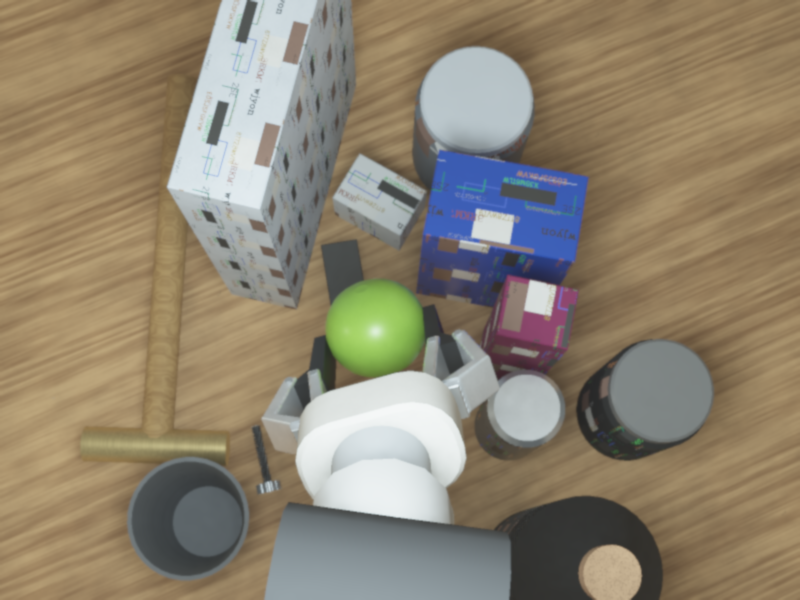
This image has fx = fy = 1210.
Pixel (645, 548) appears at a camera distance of 69 centimeters.
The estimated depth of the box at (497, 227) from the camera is 79 centimeters.
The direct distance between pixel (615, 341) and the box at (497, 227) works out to 22 centimeters.
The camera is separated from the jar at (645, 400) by 82 centimeters.
